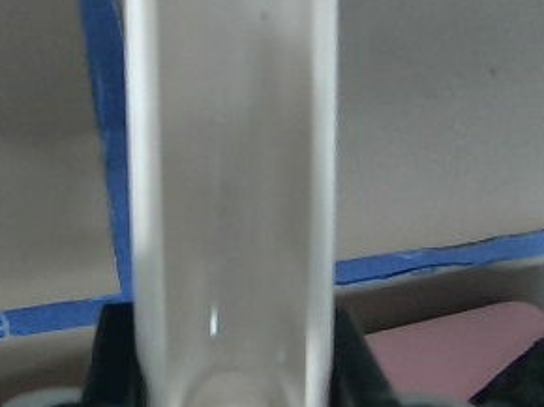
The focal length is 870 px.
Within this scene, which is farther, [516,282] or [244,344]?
[516,282]

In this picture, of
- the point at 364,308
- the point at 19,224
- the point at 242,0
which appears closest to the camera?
the point at 242,0

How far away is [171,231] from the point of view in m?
0.13

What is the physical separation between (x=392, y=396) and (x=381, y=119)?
114 millimetres

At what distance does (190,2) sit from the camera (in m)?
0.13

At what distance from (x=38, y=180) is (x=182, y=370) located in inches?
3.68

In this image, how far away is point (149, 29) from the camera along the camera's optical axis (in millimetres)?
127

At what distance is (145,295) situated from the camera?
13.4 cm

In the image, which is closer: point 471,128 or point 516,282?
point 471,128

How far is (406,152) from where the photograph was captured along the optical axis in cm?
23.2

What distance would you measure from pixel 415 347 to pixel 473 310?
0.074ft

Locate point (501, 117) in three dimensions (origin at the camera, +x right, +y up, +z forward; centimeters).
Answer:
(5.9, 2.3, 23.3)

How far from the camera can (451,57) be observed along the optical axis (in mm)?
223

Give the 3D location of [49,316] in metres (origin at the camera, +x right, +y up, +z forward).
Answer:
(-0.060, -0.031, 0.230)

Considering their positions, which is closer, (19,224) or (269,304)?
(269,304)

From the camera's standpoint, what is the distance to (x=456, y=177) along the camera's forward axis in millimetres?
238

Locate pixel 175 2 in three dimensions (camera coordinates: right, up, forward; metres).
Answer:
(-0.014, 0.030, 0.128)

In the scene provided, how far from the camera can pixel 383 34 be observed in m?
0.22

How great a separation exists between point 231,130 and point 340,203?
0.341 ft

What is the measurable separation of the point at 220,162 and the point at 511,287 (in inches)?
5.80

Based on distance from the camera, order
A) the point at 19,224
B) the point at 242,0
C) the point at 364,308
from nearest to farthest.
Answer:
the point at 242,0
the point at 19,224
the point at 364,308

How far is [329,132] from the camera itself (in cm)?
13.4
